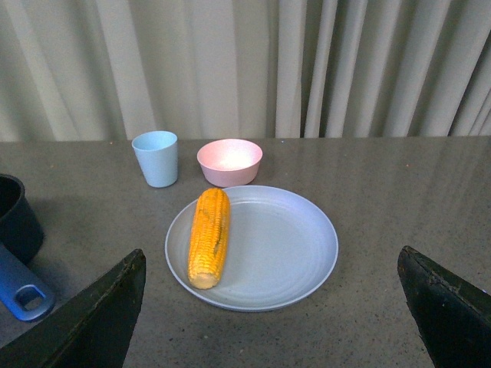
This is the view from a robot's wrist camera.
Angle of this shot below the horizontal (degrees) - 33°
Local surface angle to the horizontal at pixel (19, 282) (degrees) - 6°
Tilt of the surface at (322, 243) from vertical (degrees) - 50°
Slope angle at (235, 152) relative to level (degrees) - 58°
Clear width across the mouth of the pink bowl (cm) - 10.7 cm
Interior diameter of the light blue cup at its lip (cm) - 7.0 cm
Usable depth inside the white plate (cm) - 2.3 cm
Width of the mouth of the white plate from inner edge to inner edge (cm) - 21.2 cm
